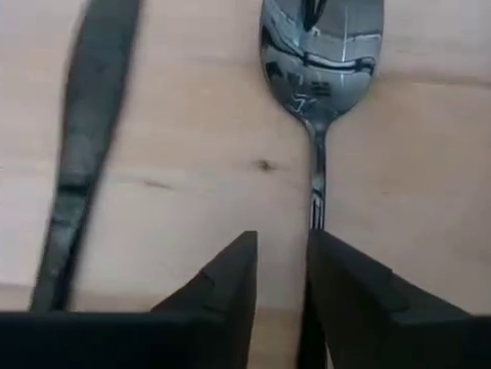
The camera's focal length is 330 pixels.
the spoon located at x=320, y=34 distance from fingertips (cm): 7.2
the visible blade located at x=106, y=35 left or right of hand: left
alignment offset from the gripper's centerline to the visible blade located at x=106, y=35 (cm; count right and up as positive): -6.6, 6.5
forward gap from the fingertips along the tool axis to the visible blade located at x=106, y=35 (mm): 45
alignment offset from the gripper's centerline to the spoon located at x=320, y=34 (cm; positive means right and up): 1.4, 6.4
